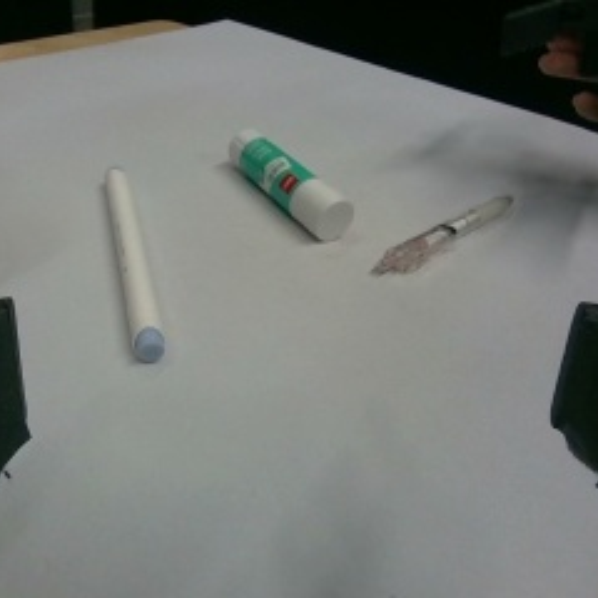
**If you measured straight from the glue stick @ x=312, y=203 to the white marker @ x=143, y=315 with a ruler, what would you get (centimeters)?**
Going straight from the glue stick @ x=312, y=203 to the white marker @ x=143, y=315 covers 12.2cm.

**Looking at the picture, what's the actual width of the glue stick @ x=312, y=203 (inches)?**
The true width of the glue stick @ x=312, y=203 is 0.9in.

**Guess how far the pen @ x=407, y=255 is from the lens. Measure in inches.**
In this image, the depth of the pen @ x=407, y=255 is roughly 11.4in.

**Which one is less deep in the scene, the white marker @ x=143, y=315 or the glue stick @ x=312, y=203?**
Between the white marker @ x=143, y=315 and the glue stick @ x=312, y=203, the one closer to the camera is the white marker.

